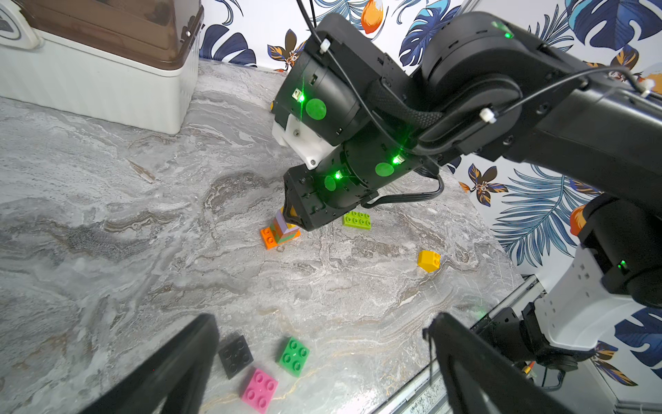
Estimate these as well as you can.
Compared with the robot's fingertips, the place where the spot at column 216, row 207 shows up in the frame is higher.
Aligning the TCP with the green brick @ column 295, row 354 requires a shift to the left.
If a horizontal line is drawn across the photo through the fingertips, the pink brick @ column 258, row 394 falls below it.
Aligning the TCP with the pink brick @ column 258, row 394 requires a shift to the left.
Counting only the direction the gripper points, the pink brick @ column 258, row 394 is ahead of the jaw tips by 83 mm.
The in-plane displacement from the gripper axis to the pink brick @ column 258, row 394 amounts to 80 mm left and 233 mm down.
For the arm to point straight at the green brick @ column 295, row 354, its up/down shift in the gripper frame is 227 mm down.
